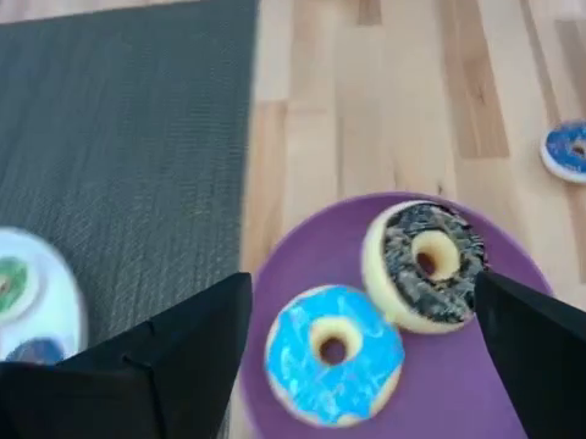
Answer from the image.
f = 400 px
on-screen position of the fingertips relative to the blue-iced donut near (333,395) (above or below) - above
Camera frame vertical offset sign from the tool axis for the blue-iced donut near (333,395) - down
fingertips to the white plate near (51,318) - left 21.3 centimeters, down 10.7 centimeters, forward 14.7 centimeters
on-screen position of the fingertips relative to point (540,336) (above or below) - above
